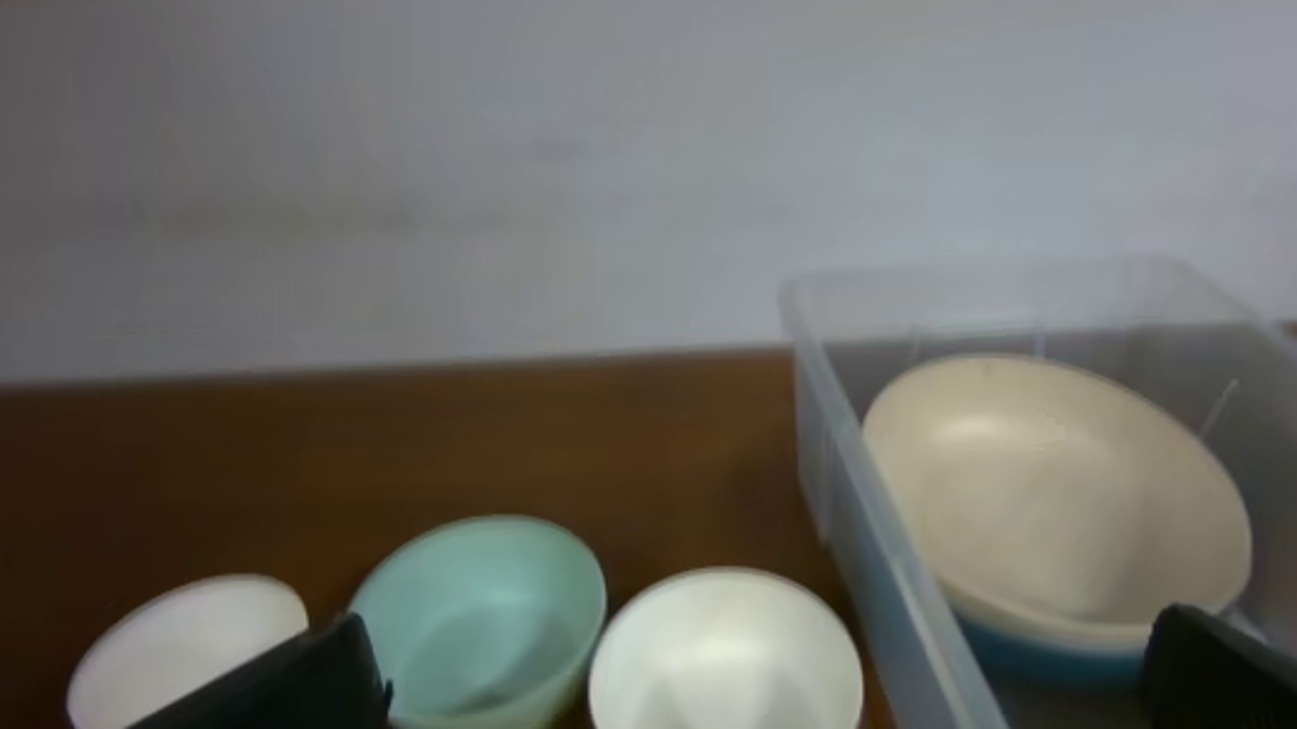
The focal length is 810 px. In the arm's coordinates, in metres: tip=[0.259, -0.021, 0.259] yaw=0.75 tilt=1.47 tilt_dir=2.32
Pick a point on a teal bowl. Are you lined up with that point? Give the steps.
Teal bowl: at (480, 604)
Spot straight below the gripper: below the picture
Offset right in the picture ≈ -0.148 m
Offset up in the picture ≈ 0.239 m
Picture right, in the arm's axes = (cos(yaw), sin(yaw)) = (cos(0.75), sin(0.75)) = (0.732, 0.682)
Picture up, in the arm's axes = (-sin(yaw), cos(yaw)) = (-0.682, 0.732)
Move = offset right × picture right + offset up × picture up = -0.148 × (0.732, 0.682) + 0.239 × (-0.682, 0.732) = (-0.271, 0.074) m
Target = tip + move = (0.259, -0.021) + (-0.271, 0.074) = (-0.012, 0.053) m
Length of the move = √((-0.271)² + 0.074²) = 0.281 m
Lined up (within 0.02 m)? 0.281 ≥ 0.02, so no
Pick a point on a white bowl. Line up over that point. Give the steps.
White bowl: at (727, 663)
Spot straight below the gripper: below the picture
Offset right in the picture ≈ -0.012 m
Offset up in the picture ≈ 0.208 m
Picture right, in the arm's axes = (cos(yaw), sin(yaw)) = (cos(0.75), sin(0.75)) = (0.732, 0.682)
Picture up, in the arm's axes = (-sin(yaw), cos(yaw)) = (-0.682, 0.732)
Move = offset right × picture right + offset up × picture up = -0.012 × (0.732, 0.682) + 0.208 × (-0.682, 0.732) = (-0.151, 0.144) m
Target = tip + move = (0.259, -0.021) + (-0.151, 0.144) = (0.108, 0.123) m
Length of the move = √((-0.151)² + 0.144²) = 0.209 m
Lined up already (within 0.02 m)? 0.209 ≥ 0.02, so no
